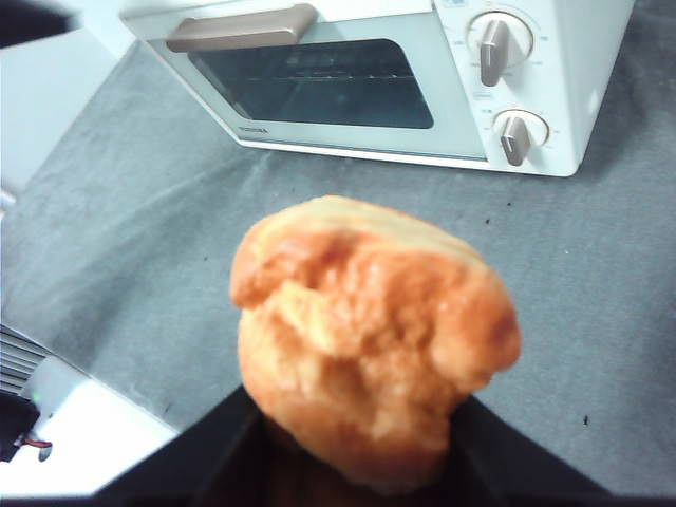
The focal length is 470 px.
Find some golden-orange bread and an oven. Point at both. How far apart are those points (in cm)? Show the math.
Golden-orange bread: at (370, 338), depth ≈ 7.7 cm
Oven: at (423, 74), depth ≈ 32.1 cm
Offset across the image ≈ 14.2 cm
Depth offset = 32.1 - 7.7 = 24.4 cm
Straight-line distance = sqrt(offset across the image^2 + depth offset^2) = sqrt(14.2^2 + 24.4^2) = 28.2 cm
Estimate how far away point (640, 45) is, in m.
0.41
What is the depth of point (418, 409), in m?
0.08
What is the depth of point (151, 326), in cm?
50.6
